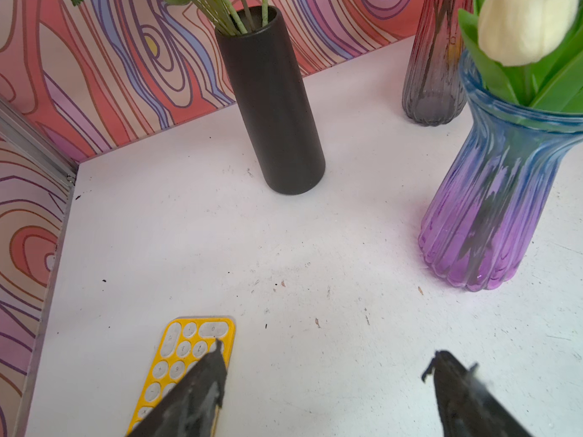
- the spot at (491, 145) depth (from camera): 17.2 cm
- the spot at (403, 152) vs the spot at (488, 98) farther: the spot at (403, 152)
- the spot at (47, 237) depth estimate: 54.0 cm
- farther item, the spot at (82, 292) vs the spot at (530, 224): the spot at (82, 292)
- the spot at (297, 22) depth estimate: 56.2 cm
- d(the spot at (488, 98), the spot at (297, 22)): 53.0 cm
